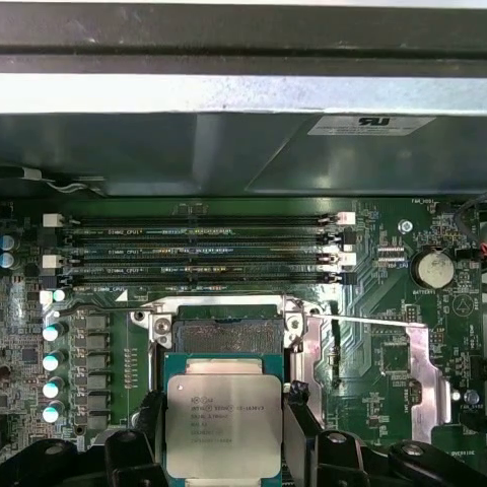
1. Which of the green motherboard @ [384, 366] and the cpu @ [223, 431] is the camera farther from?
The green motherboard lies farther out.
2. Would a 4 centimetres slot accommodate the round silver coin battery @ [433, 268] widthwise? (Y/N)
Y.
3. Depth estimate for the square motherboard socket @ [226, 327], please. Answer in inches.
Roughly 8.4 inches.
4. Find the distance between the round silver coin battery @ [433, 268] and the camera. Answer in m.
About 0.216 metres.
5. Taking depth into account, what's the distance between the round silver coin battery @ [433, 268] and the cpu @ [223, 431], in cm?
Roughly 14.7 centimetres.
